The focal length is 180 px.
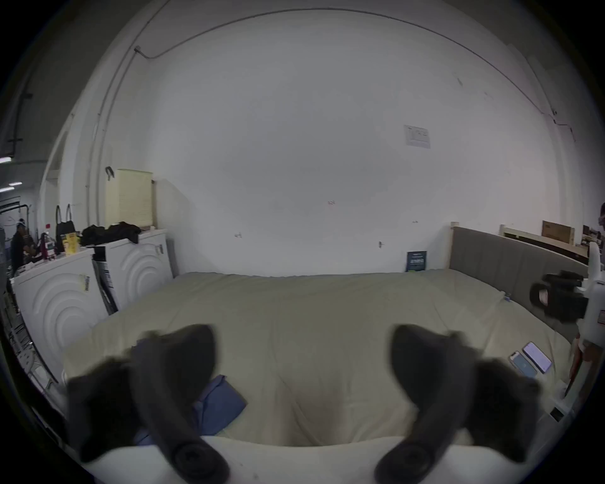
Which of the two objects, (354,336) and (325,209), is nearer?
(354,336)

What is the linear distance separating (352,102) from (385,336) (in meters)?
1.382

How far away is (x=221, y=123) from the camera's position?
3.460 feet

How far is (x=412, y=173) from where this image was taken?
3.430 ft

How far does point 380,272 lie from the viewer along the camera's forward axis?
1196 millimetres

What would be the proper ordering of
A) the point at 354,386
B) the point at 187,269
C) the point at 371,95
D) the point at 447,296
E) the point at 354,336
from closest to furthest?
the point at 354,386
the point at 354,336
the point at 447,296
the point at 371,95
the point at 187,269

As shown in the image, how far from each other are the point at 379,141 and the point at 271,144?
73.0 cm

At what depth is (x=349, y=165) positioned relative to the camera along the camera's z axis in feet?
3.516

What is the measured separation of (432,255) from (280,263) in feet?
3.763

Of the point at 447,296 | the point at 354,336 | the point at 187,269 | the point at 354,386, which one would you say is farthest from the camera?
the point at 187,269

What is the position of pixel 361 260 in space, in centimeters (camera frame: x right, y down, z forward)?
(40.7, 12.0, 118.6)

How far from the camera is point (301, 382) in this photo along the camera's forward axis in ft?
1.221

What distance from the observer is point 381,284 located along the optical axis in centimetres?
93.4

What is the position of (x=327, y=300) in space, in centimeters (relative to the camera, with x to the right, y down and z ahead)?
(11.5, 26.9, 79.8)

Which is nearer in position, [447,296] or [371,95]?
[447,296]

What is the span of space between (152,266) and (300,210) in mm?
1113

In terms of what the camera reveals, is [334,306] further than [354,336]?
Yes

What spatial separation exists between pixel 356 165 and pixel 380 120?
40.2cm

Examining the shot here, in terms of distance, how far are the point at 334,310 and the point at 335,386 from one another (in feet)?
1.219

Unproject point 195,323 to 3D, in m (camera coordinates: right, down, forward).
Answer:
(-0.437, 0.328, 0.599)

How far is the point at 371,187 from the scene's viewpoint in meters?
1.090

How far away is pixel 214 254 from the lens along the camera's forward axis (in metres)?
1.249

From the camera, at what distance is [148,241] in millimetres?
933
